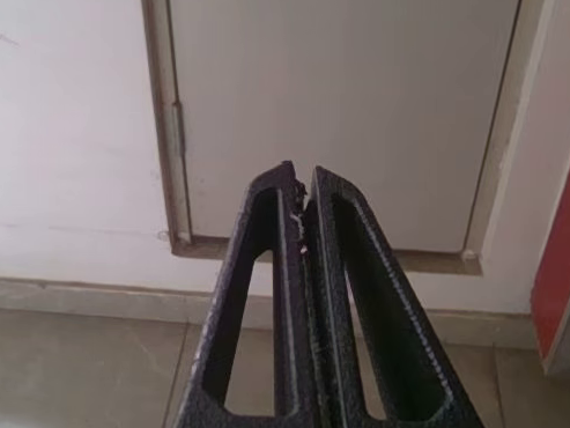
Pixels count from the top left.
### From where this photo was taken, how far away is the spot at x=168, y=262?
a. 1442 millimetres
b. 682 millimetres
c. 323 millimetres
a

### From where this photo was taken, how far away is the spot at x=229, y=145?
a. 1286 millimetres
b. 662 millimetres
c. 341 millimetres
a

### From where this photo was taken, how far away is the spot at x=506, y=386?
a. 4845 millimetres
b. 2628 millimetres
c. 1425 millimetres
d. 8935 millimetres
c

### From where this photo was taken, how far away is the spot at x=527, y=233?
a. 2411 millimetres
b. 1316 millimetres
b

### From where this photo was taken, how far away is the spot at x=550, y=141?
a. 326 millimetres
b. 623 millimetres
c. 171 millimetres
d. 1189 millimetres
d

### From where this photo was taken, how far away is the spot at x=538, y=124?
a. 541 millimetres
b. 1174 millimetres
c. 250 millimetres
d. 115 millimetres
b

